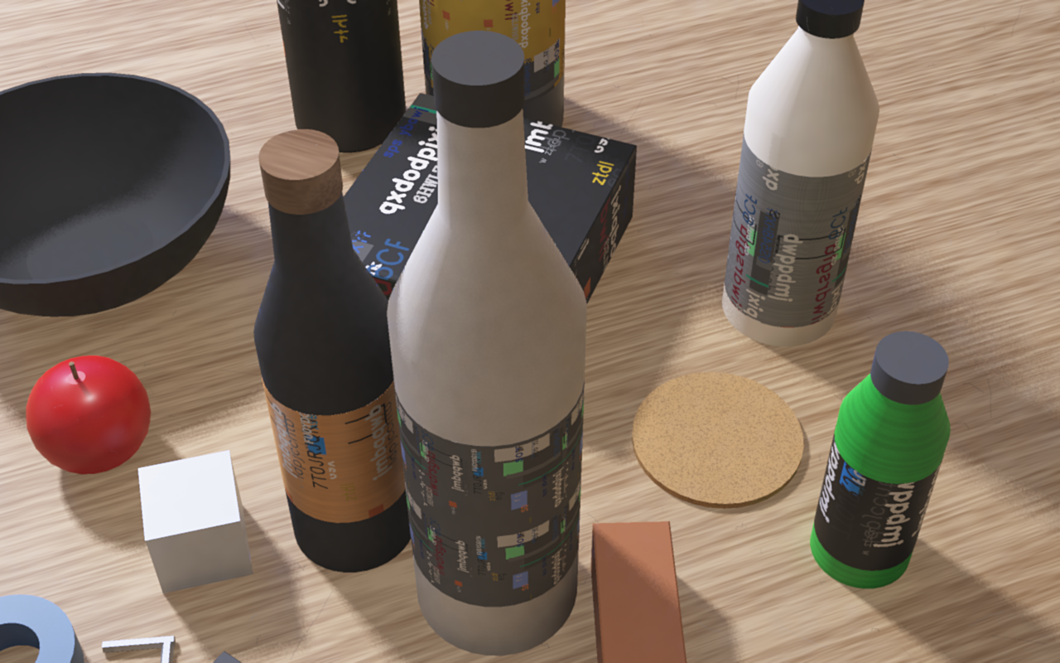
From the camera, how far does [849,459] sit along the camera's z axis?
629 mm

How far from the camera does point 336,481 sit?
2.092ft

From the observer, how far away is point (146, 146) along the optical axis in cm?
87.0

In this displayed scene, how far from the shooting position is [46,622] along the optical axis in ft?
2.126

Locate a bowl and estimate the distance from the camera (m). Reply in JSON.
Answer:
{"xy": [103, 190], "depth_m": 0.872}

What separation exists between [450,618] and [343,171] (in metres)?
0.347

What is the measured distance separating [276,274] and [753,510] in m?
0.275

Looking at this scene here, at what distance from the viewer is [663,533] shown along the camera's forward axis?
659 mm

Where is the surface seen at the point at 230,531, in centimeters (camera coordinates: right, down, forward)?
(-13.7, 9.2, 66.1)

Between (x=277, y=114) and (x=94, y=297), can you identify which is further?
(x=277, y=114)

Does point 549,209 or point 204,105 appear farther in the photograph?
point 204,105

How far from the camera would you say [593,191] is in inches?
31.30

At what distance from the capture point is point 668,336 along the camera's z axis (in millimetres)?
796

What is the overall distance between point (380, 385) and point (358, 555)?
0.360ft

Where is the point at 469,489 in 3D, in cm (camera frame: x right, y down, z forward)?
(-2.4, 6.2, 56.9)

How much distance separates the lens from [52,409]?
694mm

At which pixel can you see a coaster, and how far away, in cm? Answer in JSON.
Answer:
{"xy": [717, 440], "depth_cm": 73.9}

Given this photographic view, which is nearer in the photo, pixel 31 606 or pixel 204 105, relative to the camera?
pixel 31 606

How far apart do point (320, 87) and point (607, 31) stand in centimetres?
23.0
